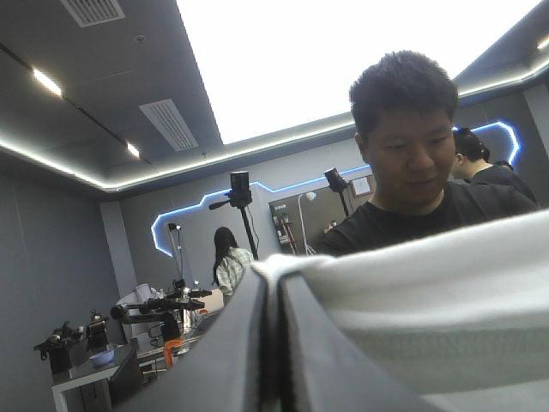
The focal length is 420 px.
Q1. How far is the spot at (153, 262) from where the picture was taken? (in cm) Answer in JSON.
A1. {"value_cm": 427.9}

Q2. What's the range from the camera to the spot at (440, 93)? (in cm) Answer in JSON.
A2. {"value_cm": 51.9}

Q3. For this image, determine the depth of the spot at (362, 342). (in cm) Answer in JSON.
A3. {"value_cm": 12.6}

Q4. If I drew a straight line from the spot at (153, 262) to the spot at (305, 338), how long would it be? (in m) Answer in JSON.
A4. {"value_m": 4.429}

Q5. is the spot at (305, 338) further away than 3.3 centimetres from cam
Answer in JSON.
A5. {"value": true}

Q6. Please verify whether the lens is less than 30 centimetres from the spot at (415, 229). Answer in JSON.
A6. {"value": false}

